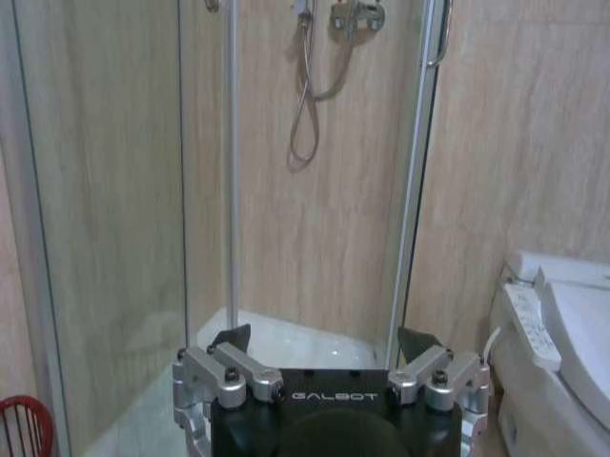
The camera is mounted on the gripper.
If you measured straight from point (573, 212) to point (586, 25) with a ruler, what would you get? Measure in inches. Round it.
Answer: It comes to 20 in.
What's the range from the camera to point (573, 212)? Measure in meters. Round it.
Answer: The camera is 1.21 m from point (573, 212).
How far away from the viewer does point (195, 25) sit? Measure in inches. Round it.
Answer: Looks like 48 in.
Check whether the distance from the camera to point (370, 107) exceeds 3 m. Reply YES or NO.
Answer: NO
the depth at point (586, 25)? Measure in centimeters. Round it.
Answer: The camera is 111 cm from point (586, 25).
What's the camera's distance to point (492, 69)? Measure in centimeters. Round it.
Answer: Maybe 119 cm.
